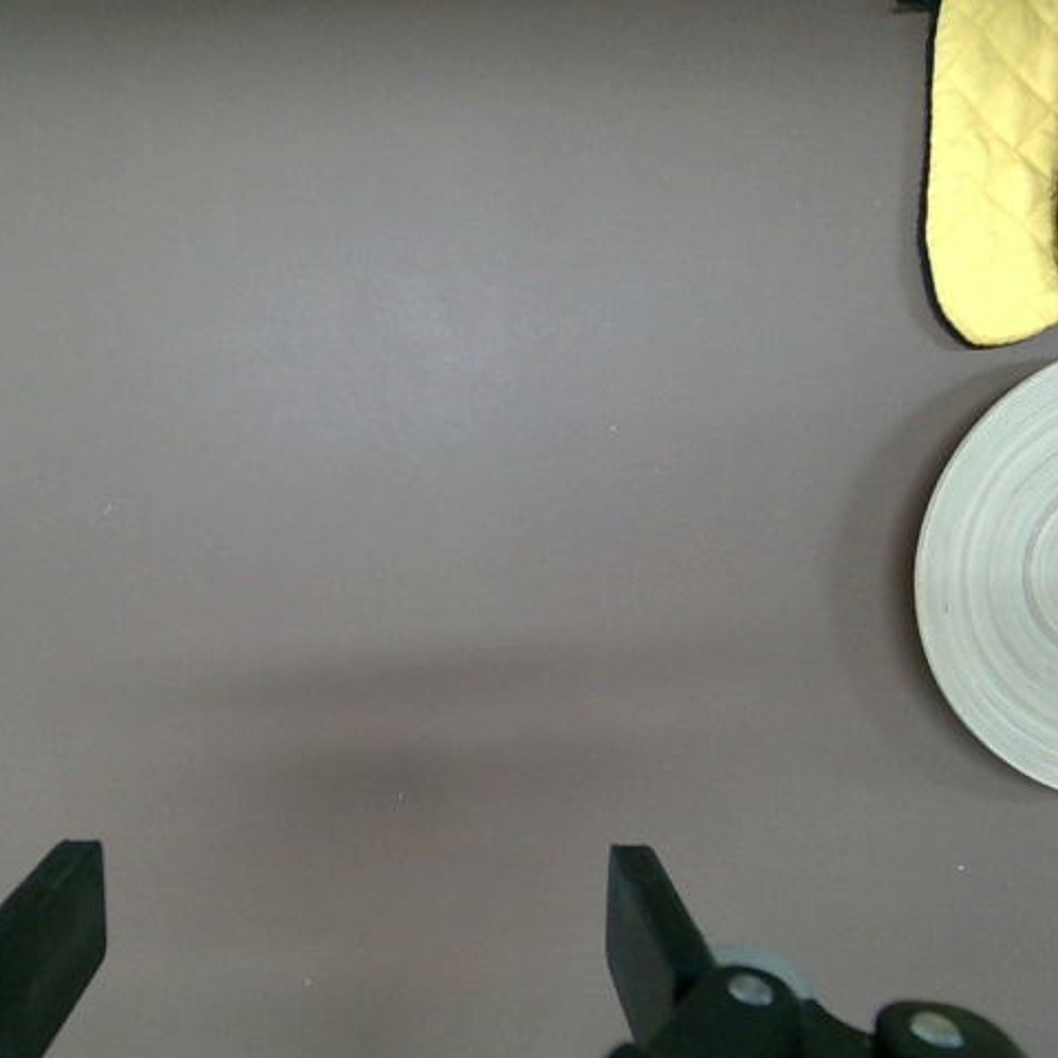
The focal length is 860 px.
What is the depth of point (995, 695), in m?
0.541
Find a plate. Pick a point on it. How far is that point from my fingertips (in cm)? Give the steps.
Where the fingertips would meet: at (361, 861), depth ≈ 16.4 cm
Plate: at (1017, 530), depth ≈ 54.1 cm
Ahead = object depth - fingertip depth = 54.1 - 16.4 = 37.7 cm
Right of the fingertips ≈ 39.5 cm
Down from the fingertips ≈ -6.8 cm
Total distance = sqrt(ahead^2 + right^2 + down^2) = sqrt(37.7^2 + 39.5^2 + (-6.8)^2) = 55.0 cm
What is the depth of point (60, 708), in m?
0.584
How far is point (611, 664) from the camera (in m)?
0.571
